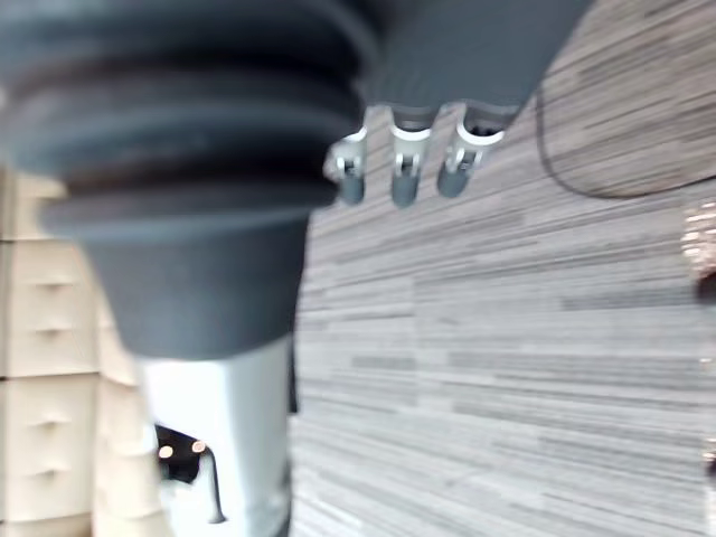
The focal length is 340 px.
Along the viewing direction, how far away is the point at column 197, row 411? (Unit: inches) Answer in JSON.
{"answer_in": 3.1}
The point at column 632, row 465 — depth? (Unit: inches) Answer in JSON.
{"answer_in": 18.7}
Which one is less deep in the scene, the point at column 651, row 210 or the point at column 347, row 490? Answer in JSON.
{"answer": "point at column 651, row 210"}
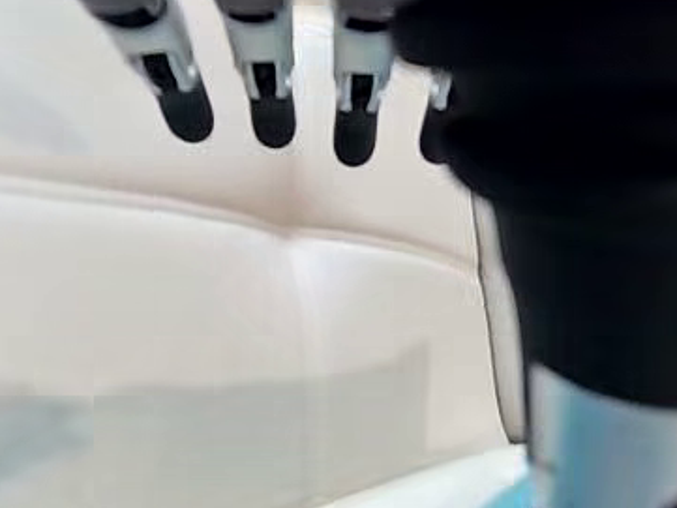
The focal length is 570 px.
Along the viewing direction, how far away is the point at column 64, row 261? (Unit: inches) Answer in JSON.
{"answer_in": 11.3}
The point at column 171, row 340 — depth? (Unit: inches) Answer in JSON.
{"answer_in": 12.7}
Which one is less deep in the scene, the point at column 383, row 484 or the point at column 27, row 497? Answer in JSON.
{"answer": "point at column 27, row 497"}
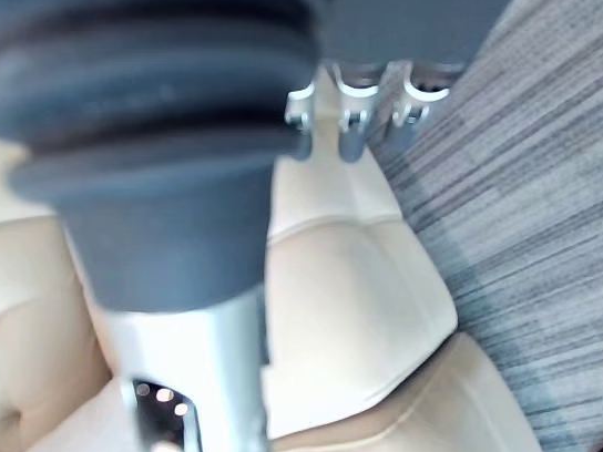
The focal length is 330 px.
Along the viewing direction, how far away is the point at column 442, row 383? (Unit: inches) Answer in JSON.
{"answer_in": 14.6}
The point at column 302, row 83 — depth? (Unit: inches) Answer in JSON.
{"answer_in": 2.7}
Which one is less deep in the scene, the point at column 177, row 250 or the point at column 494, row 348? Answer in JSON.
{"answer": "point at column 177, row 250"}
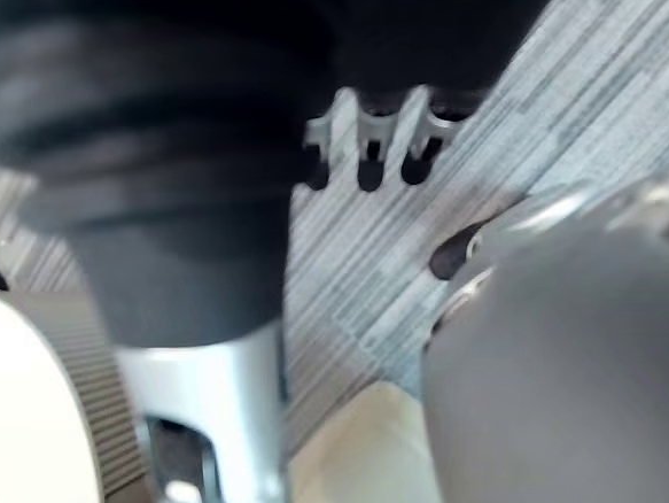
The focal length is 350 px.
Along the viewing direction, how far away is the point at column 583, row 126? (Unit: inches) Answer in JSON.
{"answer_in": 20.5}
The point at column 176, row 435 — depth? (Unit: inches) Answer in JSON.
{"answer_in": 2.3}
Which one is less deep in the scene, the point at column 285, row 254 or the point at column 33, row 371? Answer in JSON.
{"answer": "point at column 285, row 254"}
